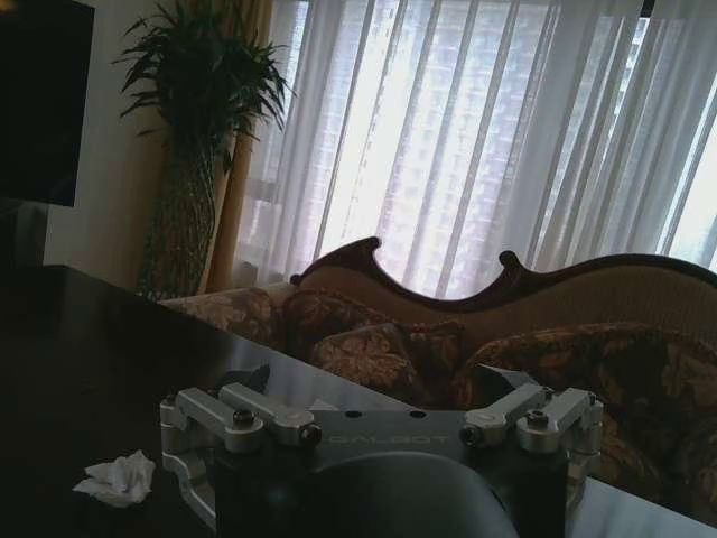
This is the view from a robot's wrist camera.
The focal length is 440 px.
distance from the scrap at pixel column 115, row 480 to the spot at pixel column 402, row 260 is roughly 7.0 feet
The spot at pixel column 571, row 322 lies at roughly 4.9 feet from the camera.
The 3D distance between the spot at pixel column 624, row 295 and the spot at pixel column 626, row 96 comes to 3.5 feet.
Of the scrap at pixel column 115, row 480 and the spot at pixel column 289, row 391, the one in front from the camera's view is the scrap at pixel column 115, row 480.
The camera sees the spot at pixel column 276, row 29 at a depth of 8.6 feet.
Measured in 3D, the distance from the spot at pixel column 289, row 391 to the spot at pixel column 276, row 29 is 8.7 feet.
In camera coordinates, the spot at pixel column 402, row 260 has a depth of 7.8 feet.
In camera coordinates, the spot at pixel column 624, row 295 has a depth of 4.7 feet.
